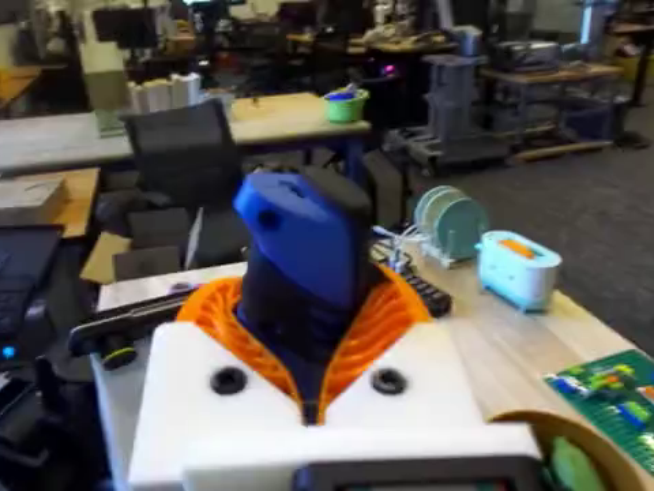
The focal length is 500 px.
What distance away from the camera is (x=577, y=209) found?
3171 millimetres

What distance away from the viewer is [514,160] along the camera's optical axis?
386.8 centimetres

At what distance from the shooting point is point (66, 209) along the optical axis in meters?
1.467

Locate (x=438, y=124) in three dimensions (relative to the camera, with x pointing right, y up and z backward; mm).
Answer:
(850, 930, -3872)

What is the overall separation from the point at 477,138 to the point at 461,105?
0.323 metres

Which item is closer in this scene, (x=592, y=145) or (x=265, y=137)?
(x=265, y=137)

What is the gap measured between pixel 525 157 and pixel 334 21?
79.55 inches

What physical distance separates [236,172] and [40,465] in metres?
1.780

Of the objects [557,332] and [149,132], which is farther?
[149,132]

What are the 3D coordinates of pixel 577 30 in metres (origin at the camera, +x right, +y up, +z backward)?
(1.932, 1.667, -3.935)

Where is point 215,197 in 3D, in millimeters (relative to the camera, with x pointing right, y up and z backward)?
(-450, 196, -1992)

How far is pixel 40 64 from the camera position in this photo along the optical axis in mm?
3922

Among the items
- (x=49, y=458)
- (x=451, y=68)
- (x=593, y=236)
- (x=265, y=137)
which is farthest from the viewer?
(x=451, y=68)

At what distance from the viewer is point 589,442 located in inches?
20.05

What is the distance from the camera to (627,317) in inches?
86.37

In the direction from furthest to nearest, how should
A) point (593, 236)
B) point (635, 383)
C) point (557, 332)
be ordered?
1. point (593, 236)
2. point (557, 332)
3. point (635, 383)

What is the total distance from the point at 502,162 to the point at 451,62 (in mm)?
860

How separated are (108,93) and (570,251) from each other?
241.0cm

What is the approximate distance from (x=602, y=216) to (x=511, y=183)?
0.643m

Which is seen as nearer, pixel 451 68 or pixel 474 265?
pixel 474 265

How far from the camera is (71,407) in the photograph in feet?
1.033

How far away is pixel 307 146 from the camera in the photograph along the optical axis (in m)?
2.255

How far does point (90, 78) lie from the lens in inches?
82.47
